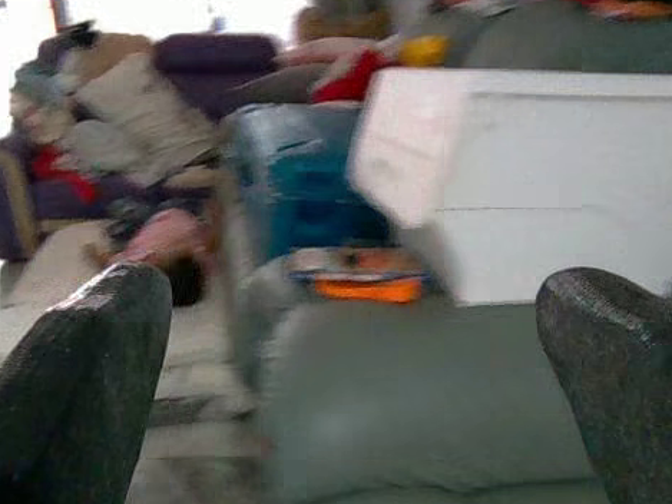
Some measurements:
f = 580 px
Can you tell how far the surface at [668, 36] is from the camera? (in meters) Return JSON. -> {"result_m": 0.959}
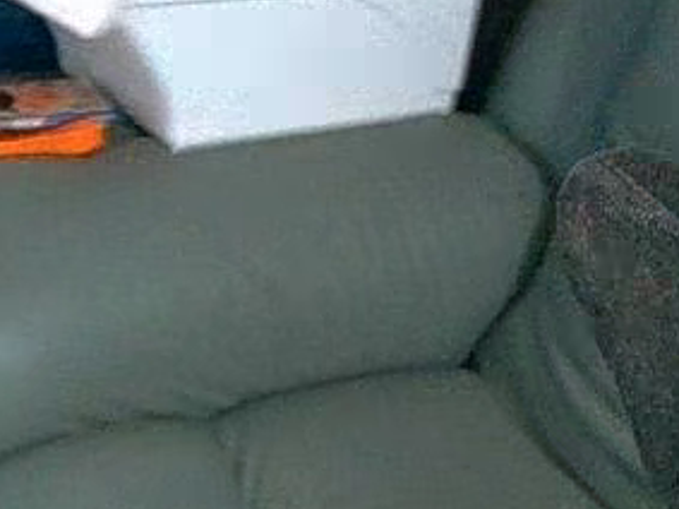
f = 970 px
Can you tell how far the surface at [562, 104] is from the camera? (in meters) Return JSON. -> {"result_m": 0.899}
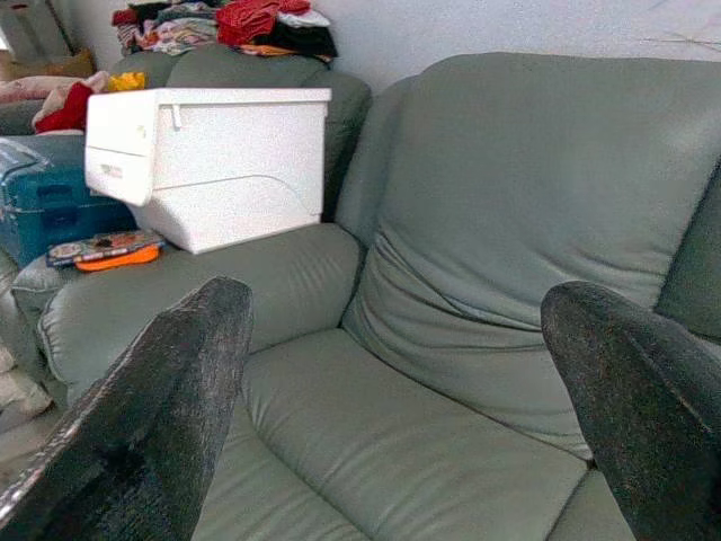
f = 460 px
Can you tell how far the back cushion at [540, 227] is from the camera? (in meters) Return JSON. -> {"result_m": 0.670}
